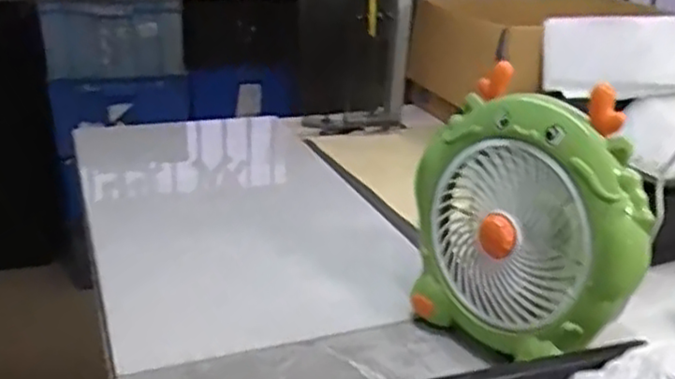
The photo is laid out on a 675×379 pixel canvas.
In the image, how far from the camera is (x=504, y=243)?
0.618m

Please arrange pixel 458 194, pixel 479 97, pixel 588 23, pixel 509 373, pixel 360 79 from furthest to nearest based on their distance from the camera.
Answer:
pixel 360 79, pixel 588 23, pixel 458 194, pixel 479 97, pixel 509 373

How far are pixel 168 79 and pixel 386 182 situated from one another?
1.102 metres

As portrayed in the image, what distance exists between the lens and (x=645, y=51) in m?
1.134

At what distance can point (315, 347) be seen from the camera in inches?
26.58

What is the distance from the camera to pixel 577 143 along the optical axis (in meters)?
0.570

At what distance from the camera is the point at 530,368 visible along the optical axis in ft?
1.678

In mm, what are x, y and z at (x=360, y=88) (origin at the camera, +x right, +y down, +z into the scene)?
(64, -275, 1925)

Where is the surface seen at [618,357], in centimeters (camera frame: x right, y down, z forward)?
(20.9, 12.5, 52.1)

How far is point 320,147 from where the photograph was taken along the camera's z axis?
4.189 feet

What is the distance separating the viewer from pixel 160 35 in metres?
2.068

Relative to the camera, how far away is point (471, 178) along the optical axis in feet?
2.331

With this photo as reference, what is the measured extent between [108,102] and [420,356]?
1736mm

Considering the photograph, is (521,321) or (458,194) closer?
(521,321)

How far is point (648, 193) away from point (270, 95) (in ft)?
5.757

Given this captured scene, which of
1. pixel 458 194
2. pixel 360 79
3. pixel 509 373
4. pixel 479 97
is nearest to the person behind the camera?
pixel 509 373

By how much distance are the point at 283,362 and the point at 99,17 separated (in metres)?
1.640

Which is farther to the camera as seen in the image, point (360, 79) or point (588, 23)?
point (360, 79)

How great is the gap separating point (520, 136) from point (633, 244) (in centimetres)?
12.8

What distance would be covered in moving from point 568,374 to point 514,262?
0.120m

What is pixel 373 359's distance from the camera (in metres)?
0.696

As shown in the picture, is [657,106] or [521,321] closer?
[521,321]

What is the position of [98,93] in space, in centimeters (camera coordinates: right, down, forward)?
(-71.5, -28.9, 214.8)
